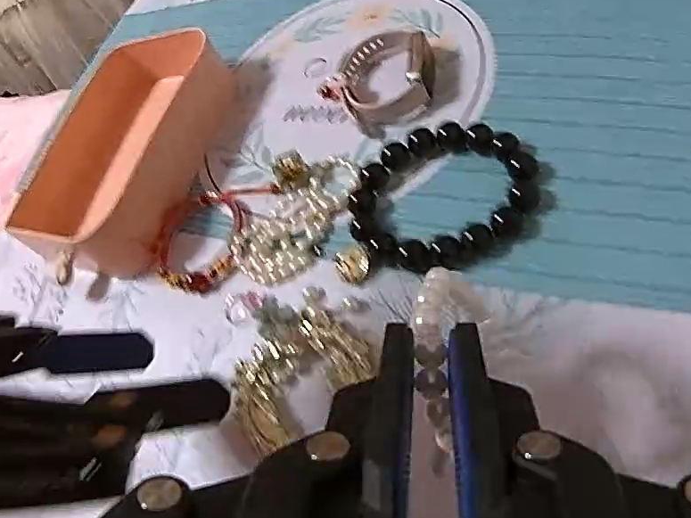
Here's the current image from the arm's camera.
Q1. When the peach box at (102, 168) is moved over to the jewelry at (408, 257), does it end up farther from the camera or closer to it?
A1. Closer.

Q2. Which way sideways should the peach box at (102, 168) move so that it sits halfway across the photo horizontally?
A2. Right.

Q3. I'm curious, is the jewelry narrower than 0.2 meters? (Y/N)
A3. Y.

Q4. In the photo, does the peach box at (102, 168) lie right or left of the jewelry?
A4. Left.

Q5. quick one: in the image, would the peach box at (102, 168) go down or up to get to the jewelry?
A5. Down.

